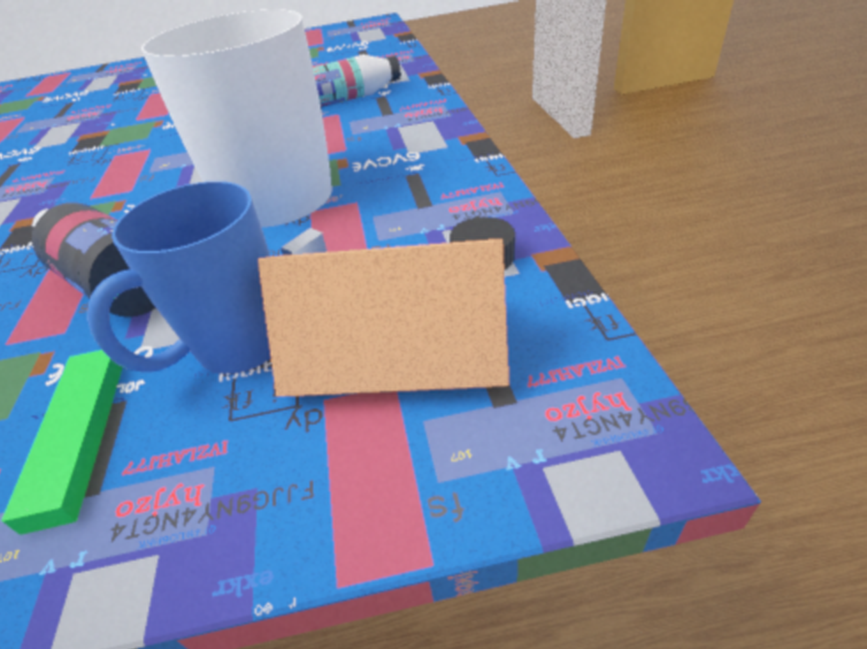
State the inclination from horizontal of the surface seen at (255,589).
0 degrees
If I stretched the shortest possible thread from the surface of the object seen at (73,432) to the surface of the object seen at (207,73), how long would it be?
171 mm
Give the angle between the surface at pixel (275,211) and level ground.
83 degrees
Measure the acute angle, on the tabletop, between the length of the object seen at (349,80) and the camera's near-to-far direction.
71 degrees
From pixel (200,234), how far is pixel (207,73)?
129 mm
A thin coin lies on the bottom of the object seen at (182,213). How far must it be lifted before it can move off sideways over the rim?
97 mm
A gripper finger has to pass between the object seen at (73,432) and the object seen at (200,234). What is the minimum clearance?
33 mm
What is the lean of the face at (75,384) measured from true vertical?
90 degrees
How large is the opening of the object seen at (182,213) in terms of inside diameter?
74 mm
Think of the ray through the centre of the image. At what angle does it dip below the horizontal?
42 degrees
